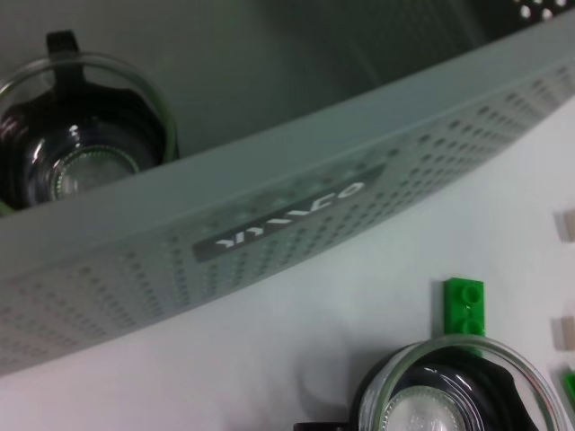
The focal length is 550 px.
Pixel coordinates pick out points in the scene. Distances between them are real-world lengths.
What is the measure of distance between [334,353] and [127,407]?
0.309 feet

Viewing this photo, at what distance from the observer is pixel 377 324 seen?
262 mm

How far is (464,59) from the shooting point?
117 millimetres

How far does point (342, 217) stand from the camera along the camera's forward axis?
0.648 ft

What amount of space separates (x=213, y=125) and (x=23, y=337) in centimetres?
15.3

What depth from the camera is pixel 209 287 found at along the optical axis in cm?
20.5

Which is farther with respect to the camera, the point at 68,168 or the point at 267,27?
the point at 267,27

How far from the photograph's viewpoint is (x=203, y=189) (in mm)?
101

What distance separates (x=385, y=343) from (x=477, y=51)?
17.0cm

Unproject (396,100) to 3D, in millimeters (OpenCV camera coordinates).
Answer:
(23, -24, 112)

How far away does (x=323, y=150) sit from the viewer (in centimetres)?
10.6

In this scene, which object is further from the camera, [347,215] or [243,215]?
[347,215]

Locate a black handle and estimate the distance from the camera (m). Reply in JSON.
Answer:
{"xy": [67, 70], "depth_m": 0.234}

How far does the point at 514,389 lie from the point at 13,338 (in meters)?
0.186

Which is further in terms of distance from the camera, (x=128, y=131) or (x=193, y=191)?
(x=128, y=131)

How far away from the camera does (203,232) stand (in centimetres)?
13.1

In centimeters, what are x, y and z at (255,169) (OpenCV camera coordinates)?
(-0.5, -1.0, 10.3)

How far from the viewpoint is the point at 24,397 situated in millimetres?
232
